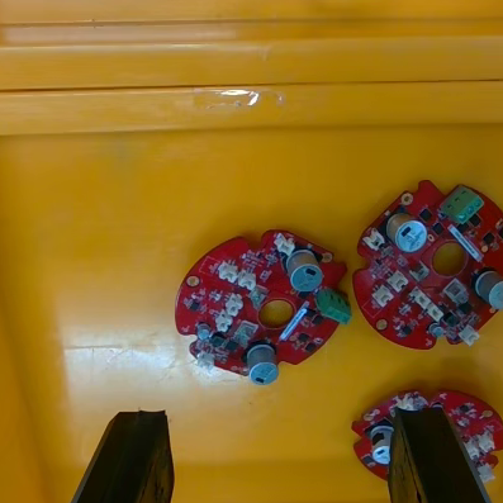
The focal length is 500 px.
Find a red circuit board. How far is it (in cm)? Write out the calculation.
Pixel: (487, 237)
Opposite edges: (382, 335), (485, 197)
Size in pixels = √((485 - 382)² + (335 - 197)²) = 172 px
Real size ≈ 9.3 cm
Depth = focal length × real size / size in pixels = 500 × 9.3 / 172 = 27.0 cm
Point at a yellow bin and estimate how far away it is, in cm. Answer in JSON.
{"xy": [153, 55], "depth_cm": 16.8}
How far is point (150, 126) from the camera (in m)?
0.176
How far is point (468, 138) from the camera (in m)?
0.248
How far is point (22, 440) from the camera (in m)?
0.294
